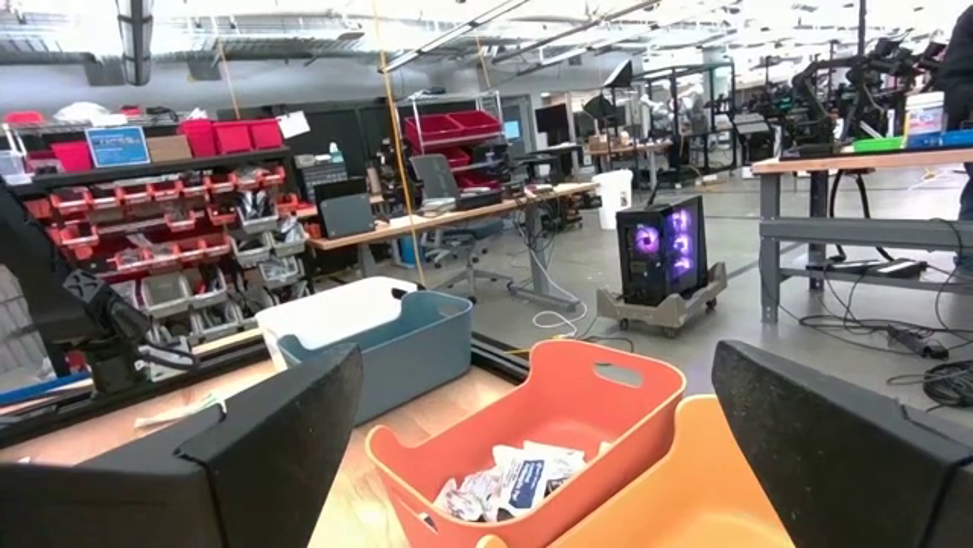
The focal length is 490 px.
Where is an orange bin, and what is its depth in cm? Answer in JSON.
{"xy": [575, 410], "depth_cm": 43.6}
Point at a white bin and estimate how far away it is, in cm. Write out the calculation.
Location: (342, 311)
Edges: (265, 343), (402, 281)
Apparent size = √((402 − 265)² + (343 − 281)²) = 150 px
Physical size ≈ 20.9 cm
Depth = focal length × physical size / apparent size = 490 × 20.9 / 150 = 68.3 cm
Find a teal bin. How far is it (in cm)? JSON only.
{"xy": [417, 347], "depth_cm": 52.3}
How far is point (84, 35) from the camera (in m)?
3.709
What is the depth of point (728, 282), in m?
2.931
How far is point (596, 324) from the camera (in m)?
2.672
